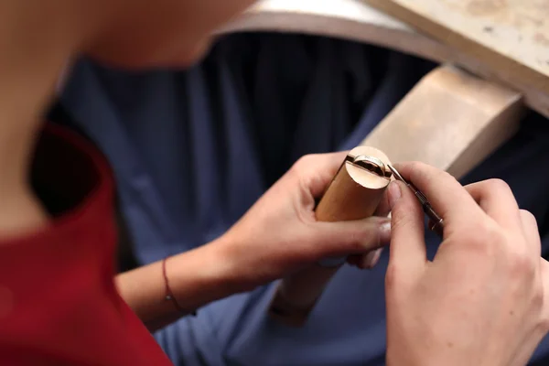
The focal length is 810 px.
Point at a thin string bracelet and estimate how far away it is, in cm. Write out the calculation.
Location: (170, 293)
Endpoints: (162, 260), (183, 313)
Span in the image = sqrt((183 - 162)**2 + (313 - 260)**2) = 57 px
Physical span ~ 4.4 cm
Distance = focal length * physical span / span in the image = 810 * 4.4 / 57 = 62.5 cm
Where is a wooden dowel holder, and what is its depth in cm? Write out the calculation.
Location: (334, 207)
Endpoints: (283, 322), (376, 150)
Span in the image = sqrt((376 - 283)**2 + (322 - 150)**2) = 196 px
Physical span ~ 13.0 cm
Distance = focal length * physical span / span in the image = 810 * 13.0 / 196 = 53.7 cm
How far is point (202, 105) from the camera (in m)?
0.725
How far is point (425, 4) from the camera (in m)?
0.622
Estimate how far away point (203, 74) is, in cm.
72.3
